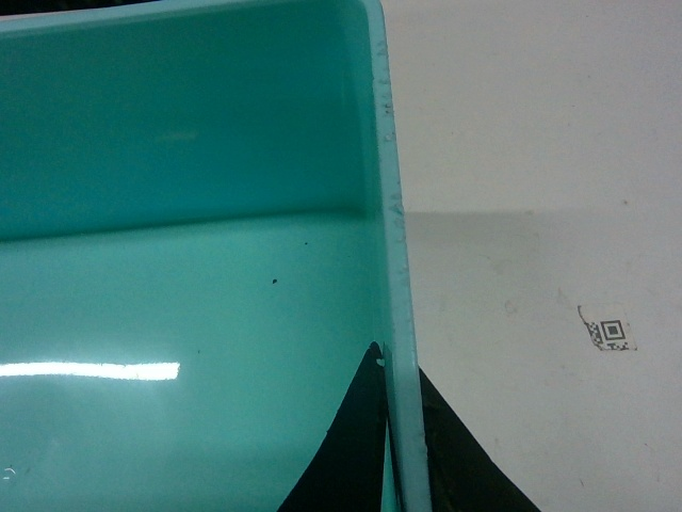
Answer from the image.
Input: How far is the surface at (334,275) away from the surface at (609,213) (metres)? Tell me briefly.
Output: Roughly 0.129 m.
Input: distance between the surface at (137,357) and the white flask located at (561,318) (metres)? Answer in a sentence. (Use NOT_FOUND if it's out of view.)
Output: NOT_FOUND
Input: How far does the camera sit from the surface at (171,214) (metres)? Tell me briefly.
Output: About 0.184 m from the camera.
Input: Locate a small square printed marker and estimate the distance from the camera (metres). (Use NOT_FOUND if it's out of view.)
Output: (611,330), 0.173 m
